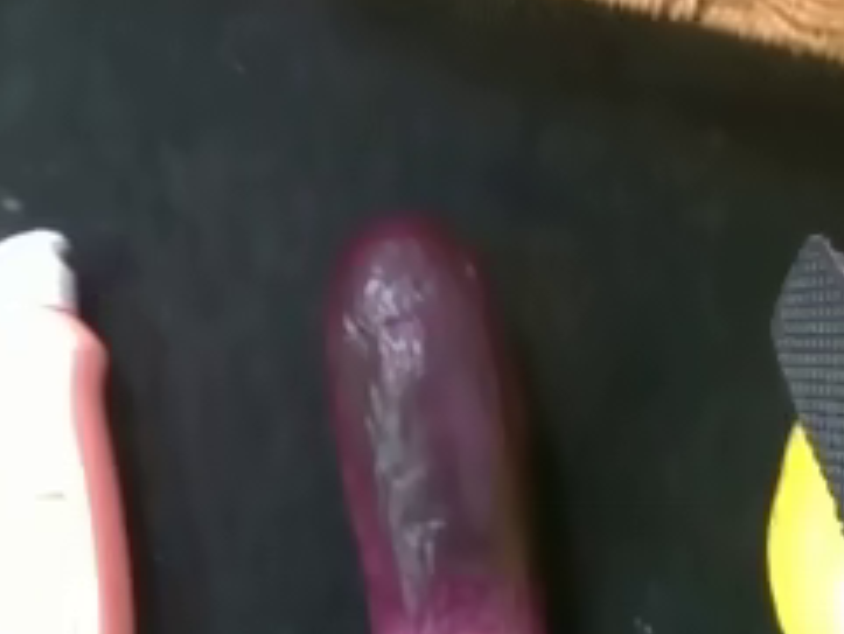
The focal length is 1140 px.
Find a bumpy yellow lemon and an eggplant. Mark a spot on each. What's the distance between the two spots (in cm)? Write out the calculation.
Bumpy yellow lemon: pixel (828, 614), depth ≈ 20.7 cm
Eggplant: pixel (414, 355), depth ≈ 24.6 cm
Offset in the image plane ≈ 8.5 cm
Depth offset = 24.6 - 20.7 = 3.9 cm
Distance = √(offset in the image plane² + depth offset²) = √(8.5² + 3.9²) = 9.4 cm
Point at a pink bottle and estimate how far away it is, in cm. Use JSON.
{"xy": [19, 628], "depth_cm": 26.9}
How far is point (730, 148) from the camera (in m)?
0.270
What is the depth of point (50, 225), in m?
0.325
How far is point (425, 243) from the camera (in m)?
0.256
